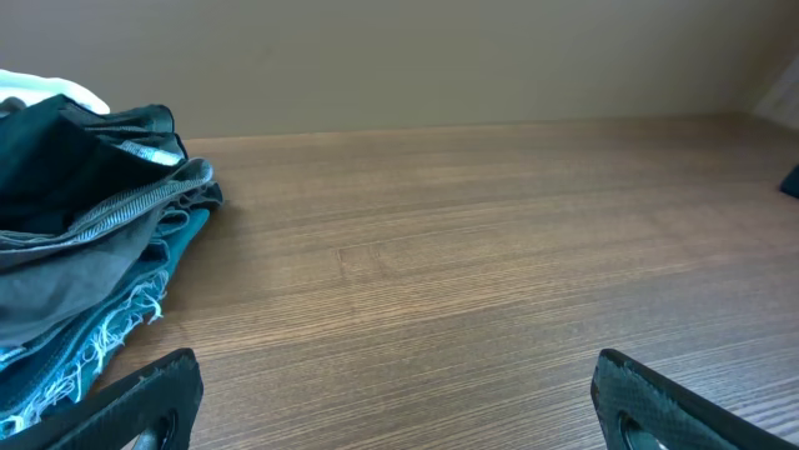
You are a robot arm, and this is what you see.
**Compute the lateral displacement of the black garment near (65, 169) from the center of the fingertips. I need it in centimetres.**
20.9 cm to the left or so.

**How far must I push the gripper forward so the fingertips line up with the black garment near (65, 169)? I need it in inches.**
I'd say 6.7 in.

